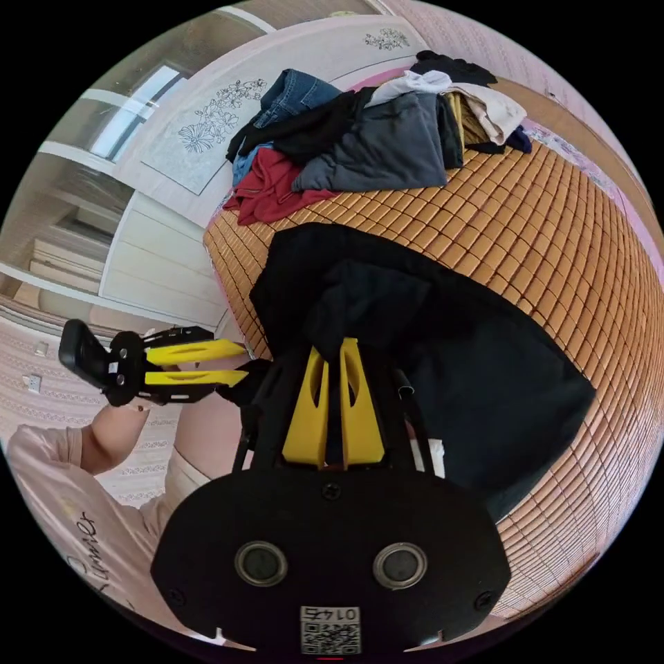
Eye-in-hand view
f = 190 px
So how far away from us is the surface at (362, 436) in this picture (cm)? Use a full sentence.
The camera's distance to the surface at (362, 436) comes out to 6.4 centimetres.

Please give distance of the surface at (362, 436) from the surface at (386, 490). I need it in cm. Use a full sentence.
The actual distance between the surface at (362, 436) and the surface at (386, 490) is close to 2.2 centimetres.

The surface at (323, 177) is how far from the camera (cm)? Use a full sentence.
From the look of it, the surface at (323, 177) is 33.0 centimetres from the camera.

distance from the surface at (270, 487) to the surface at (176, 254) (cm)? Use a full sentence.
From the surface at (270, 487) to the surface at (176, 254) it is 112.5 centimetres.

